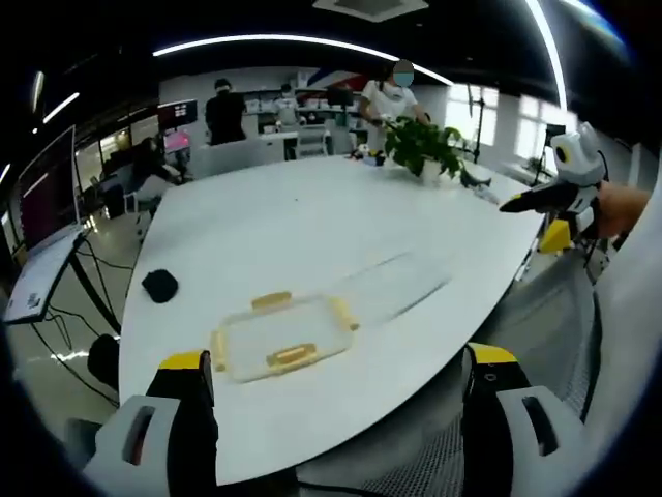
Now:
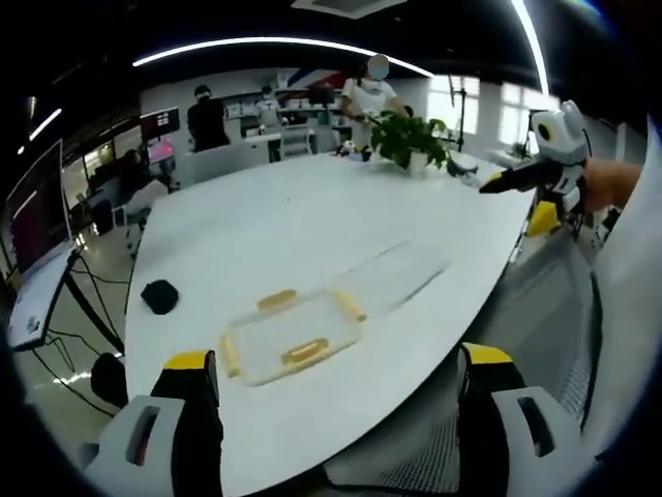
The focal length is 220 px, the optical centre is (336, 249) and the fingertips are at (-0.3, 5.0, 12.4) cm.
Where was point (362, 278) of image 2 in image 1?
[360, 285]
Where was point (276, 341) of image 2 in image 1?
[266, 341]
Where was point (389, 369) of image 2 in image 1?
[377, 380]
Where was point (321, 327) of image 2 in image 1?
[312, 332]
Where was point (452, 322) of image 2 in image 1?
[449, 337]
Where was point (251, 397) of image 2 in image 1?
[241, 393]
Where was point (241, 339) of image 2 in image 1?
[233, 336]
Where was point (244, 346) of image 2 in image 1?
[235, 343]
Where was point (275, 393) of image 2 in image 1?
[263, 392]
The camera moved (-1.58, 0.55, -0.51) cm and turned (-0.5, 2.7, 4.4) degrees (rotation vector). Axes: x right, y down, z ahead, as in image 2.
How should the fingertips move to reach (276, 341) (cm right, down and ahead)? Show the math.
Same point in image 1: (266, 341)
Lens distortion: too large to triangulate
Depth by eye ≈ 27.1 cm
Right of the camera ≈ -8.1 cm
Down from the camera ≈ 12.4 cm
From the fingertips = (right, down, depth) - fingertips = (-8.1, 12.4, 27.1) - (-0.3, 5.0, 12.4) = (-7.8, 7.4, 14.7) cm
Between the fingers? no
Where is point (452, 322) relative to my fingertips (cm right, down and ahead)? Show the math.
Same point in image 1: (449, 337)
Lens distortion: large, but it mostly cancels out here
Without the rotation = (449, 337) rotated by (0.5, -2.7, -4.4) degrees = (442, 324)
Shift in x = 442 - 452 = -10 px
Pixels from centre = 442 - 336 = 106 px
Depth = (focal length × move right - pixels from centre × move ahead) / shift = (220 × (-1.58) - 106 × (-0.51)) / (-10) = (-347.6 - (-54.06)) / (-10) = -293.54 / (-10) = 29.4 cm
Right of the camera ≈ 18.0 cm
Down from the camera ≈ 11.4 cm
From the fingertips = (right, down, depth) - fingertips = (18.0, 11.4, 29.4) - (-0.3, 5.0, 12.4) = (18.3, 6.4, 17.0) cm
Between the fingers? no
